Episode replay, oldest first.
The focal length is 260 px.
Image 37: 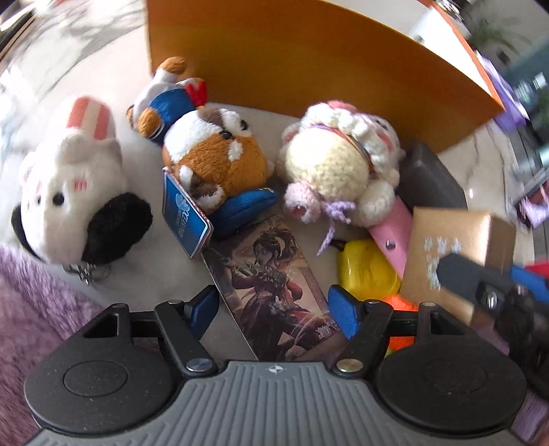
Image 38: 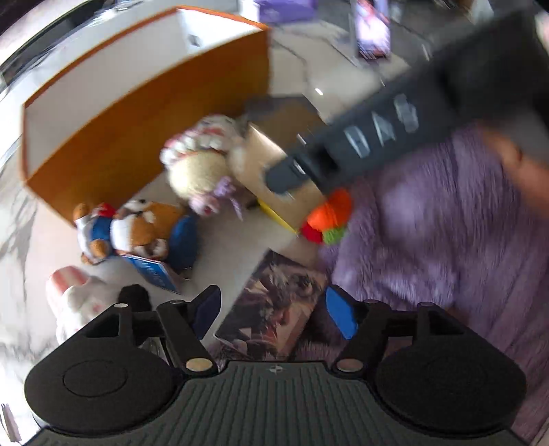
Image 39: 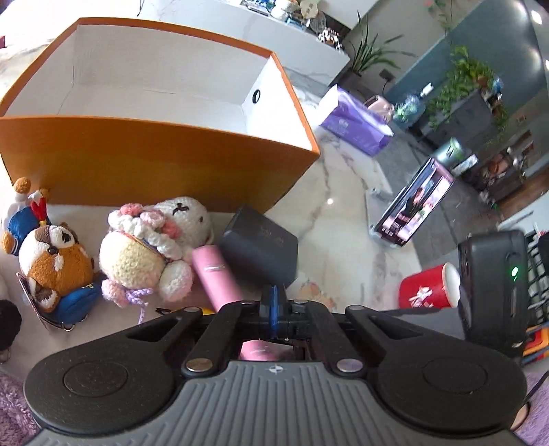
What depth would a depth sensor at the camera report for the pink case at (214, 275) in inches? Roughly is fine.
6
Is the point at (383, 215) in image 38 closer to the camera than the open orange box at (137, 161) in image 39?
no
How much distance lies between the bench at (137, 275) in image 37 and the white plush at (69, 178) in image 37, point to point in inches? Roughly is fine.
3
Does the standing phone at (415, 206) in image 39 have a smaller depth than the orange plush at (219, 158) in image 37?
no
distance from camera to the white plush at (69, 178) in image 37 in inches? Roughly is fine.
4
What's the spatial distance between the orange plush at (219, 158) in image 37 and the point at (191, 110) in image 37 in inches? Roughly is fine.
2
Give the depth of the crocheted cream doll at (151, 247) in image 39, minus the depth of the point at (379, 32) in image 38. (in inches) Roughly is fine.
-6
